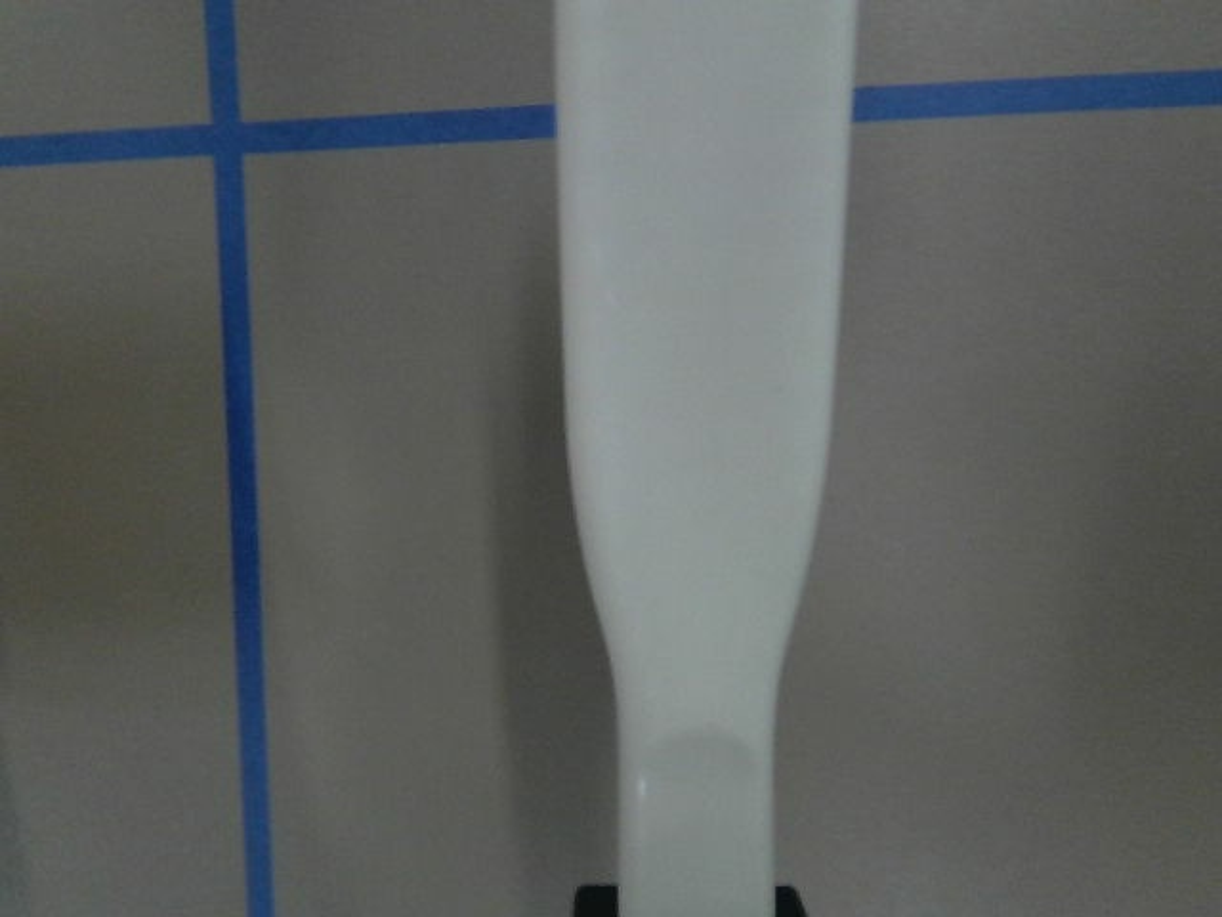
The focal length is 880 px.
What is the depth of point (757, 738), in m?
0.115
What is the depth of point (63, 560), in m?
0.306
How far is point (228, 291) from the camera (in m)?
0.289
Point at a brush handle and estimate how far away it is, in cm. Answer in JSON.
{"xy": [701, 109], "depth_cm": 10.0}
